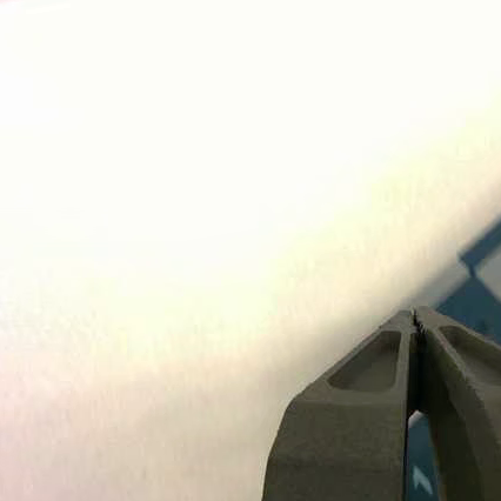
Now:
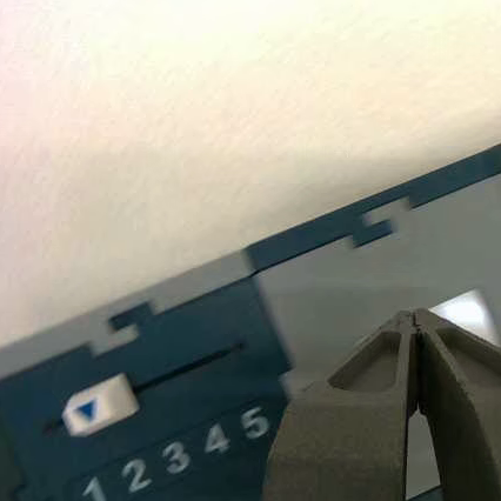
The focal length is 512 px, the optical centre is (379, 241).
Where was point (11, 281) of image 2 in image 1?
out of view
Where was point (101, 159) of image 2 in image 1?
out of view
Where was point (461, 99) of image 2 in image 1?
[245, 304]
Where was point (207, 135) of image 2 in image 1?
[19, 416]
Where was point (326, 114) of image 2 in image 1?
[126, 359]
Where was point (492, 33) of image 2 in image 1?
[258, 239]
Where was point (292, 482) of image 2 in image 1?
on the gripper
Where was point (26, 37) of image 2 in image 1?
out of view
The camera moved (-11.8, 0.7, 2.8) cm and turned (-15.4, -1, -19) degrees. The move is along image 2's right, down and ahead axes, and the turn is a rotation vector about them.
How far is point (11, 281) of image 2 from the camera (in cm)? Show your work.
In image 1: out of view, so can't triangulate
Estimated depth ~ 26.0 cm
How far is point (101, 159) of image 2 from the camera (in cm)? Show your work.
In image 1: out of view, so can't triangulate
Estimated depth ~ 26.6 cm
